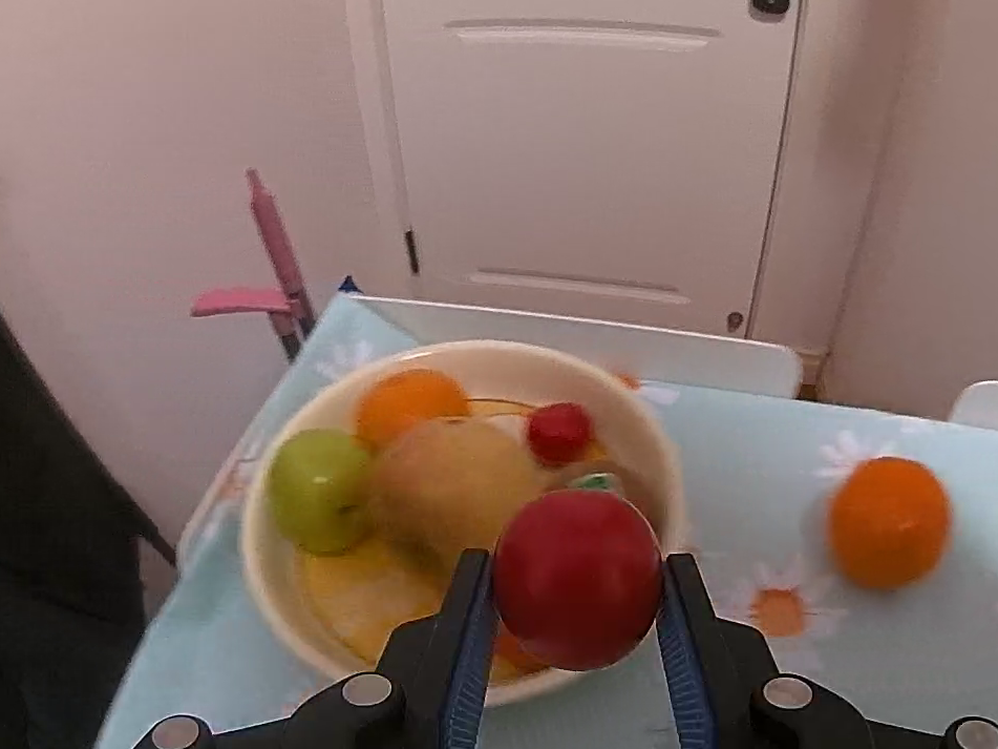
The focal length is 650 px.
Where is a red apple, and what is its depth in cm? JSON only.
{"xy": [575, 566], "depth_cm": 10.5}
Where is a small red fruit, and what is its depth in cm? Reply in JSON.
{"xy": [558, 433], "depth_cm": 31.0}
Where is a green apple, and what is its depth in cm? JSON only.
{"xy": [319, 471], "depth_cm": 25.8}
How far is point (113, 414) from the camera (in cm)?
65.8
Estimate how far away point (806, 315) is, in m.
1.328
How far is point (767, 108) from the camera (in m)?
1.026
